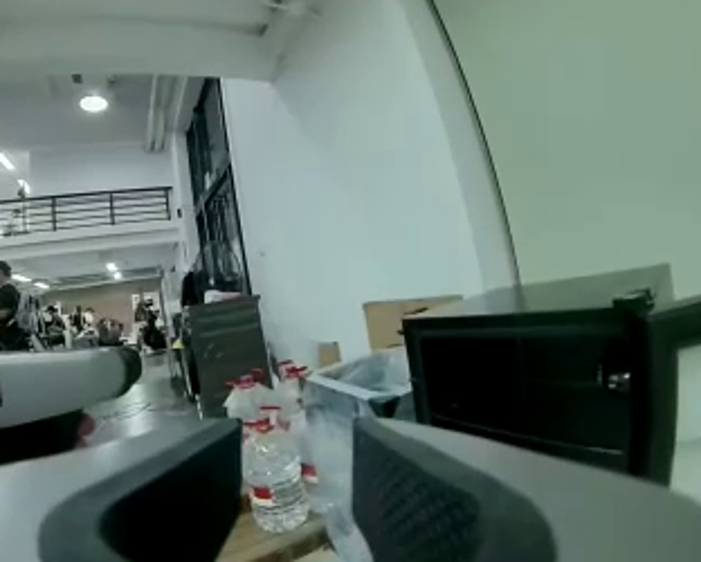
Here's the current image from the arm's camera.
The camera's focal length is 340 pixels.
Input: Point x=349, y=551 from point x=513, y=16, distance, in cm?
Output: 208.8 cm.
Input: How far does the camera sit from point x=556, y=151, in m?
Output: 1.039 m.
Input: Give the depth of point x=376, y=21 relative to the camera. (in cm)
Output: 129.7 cm.
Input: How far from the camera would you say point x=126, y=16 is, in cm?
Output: 138.2 cm.
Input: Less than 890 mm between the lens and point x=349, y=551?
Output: No.
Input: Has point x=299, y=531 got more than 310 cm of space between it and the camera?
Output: No.
